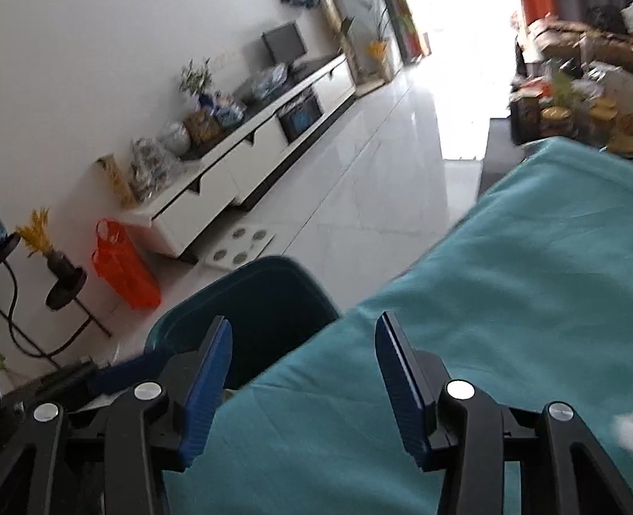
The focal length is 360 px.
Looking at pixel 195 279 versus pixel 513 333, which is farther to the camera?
pixel 195 279

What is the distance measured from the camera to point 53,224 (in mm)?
1336

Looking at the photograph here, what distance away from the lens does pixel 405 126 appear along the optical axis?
6.941 feet

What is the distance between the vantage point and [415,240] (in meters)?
1.344

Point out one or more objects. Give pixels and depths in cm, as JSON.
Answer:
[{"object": "white scale", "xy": [242, 244], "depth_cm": 171.7}, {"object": "teal bin", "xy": [265, 305], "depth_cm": 42.3}, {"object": "orange bag", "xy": [126, 267], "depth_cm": 145.0}, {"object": "white TV cabinet", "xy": [253, 160], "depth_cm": 188.7}]

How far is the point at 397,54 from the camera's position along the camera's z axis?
2.999 metres

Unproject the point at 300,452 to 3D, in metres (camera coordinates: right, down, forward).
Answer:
(-0.008, 0.109, 0.178)

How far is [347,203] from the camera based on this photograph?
168.3cm

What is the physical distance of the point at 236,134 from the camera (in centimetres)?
177.4

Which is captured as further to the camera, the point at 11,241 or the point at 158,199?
the point at 158,199

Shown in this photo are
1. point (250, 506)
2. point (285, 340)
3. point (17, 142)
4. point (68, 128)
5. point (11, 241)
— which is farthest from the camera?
point (68, 128)

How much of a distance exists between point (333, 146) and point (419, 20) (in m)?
2.141

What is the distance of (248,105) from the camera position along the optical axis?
2.067 metres

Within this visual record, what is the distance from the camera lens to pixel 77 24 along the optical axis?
1.213 meters

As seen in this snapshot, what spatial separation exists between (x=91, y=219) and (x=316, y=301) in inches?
62.63

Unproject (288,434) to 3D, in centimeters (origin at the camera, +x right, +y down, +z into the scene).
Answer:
(-1.5, 10.3, 18.9)

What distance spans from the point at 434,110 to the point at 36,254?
8.091 ft

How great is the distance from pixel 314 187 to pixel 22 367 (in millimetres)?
1811
